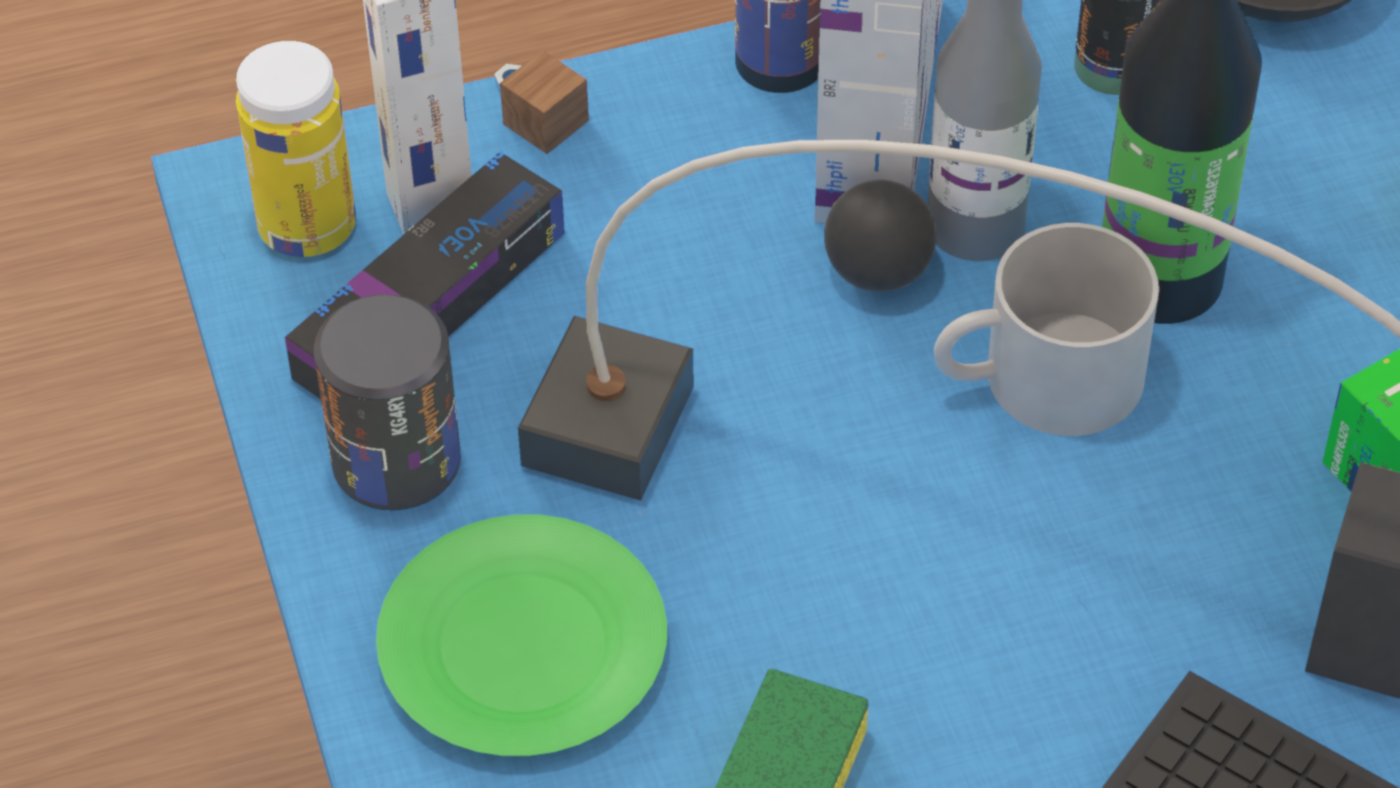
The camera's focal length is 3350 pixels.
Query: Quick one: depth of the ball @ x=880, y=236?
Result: 195 centimeters
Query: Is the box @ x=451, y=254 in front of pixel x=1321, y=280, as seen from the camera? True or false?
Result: false
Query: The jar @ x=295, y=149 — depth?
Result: 193 centimeters
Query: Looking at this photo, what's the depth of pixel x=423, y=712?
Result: 180 centimeters
